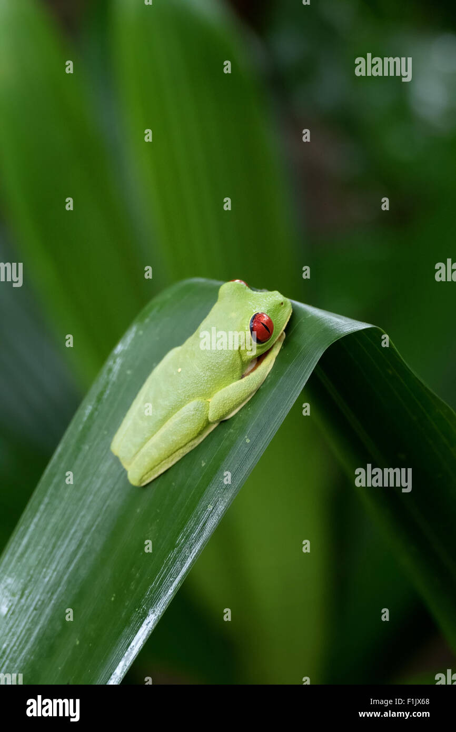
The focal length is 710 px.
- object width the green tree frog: 2 cm
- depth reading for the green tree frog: 15 cm
